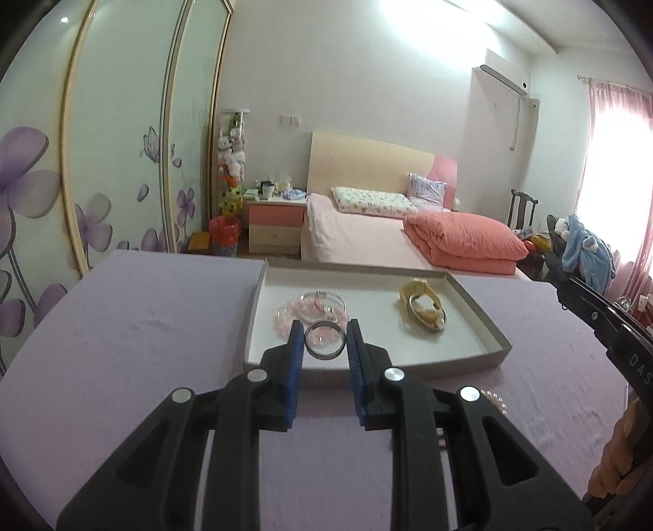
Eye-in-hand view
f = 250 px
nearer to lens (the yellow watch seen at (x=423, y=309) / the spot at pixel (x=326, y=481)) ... The spot at pixel (x=326, y=481).
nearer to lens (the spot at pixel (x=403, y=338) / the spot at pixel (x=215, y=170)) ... The spot at pixel (x=403, y=338).
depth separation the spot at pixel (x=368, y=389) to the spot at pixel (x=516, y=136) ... 2001 mm.
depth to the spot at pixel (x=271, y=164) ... 2047 mm.
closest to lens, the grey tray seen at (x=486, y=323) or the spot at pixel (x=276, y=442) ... The spot at pixel (x=276, y=442).
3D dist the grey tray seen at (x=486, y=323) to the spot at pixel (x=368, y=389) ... 329 mm.
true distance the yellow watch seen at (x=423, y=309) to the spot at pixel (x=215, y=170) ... 2109 mm.
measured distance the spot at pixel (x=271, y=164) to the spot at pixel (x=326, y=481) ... 2234 mm.
